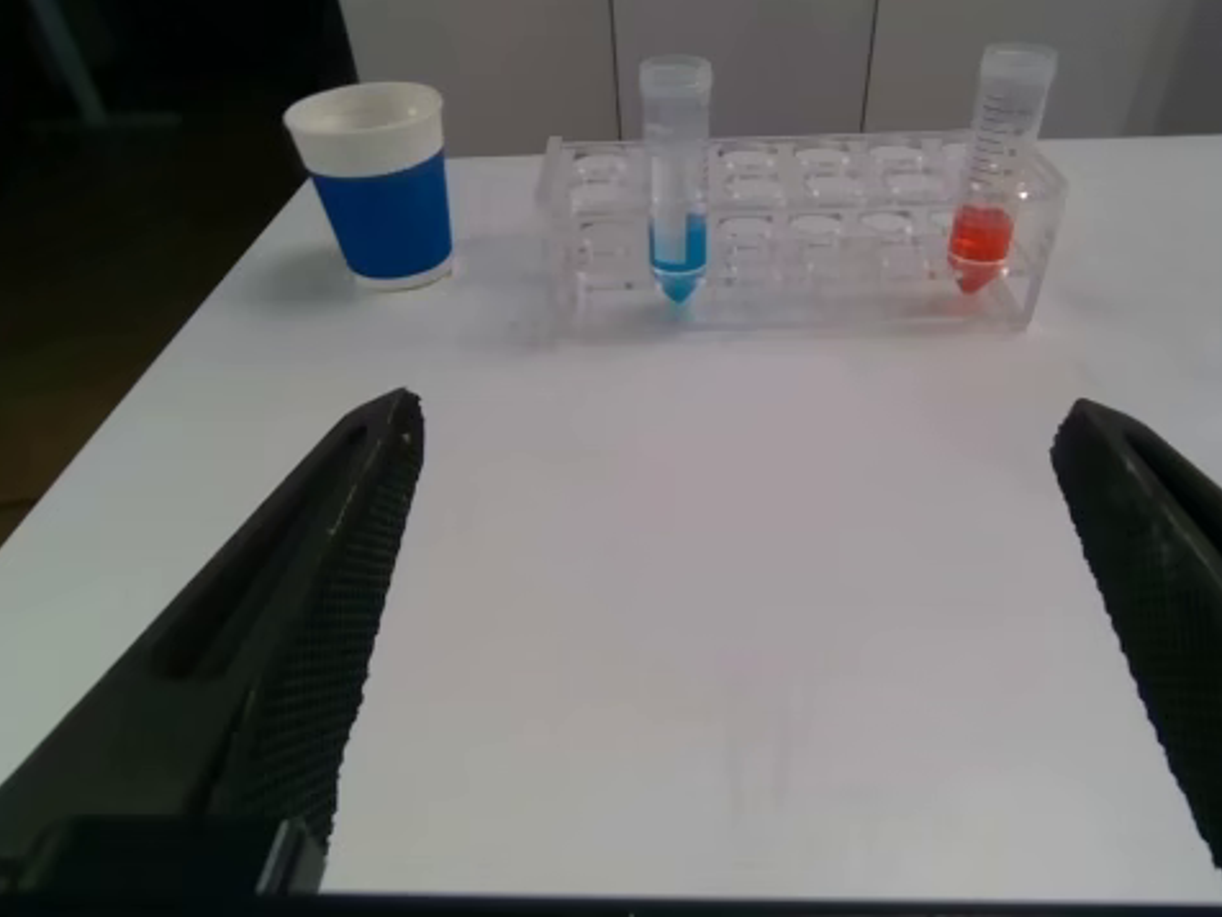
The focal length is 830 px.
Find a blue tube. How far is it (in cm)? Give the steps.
Location: (676, 183)
Edge pixels: (675, 57), (675, 301)
Apparent span = 301 - 57 = 244 px
Real span: about 10.8 cm
Distance = focal length * real span / apparent span = 830 * 10.8 / 244 = 36.7 cm
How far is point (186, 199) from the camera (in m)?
2.420
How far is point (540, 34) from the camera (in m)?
1.226
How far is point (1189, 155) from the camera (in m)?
0.559
